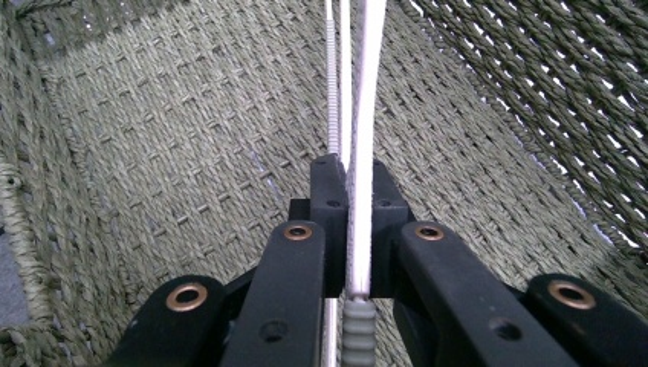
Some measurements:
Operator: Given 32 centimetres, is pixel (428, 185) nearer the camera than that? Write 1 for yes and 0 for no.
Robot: 1
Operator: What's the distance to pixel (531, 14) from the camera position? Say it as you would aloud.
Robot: eighteen centimetres
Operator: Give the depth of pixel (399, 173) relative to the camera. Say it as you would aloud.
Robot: twenty-one centimetres
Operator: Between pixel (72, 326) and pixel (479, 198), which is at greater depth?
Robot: pixel (479, 198)
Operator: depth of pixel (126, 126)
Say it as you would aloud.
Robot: twenty-one centimetres
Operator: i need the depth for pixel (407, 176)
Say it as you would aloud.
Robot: twenty-one centimetres
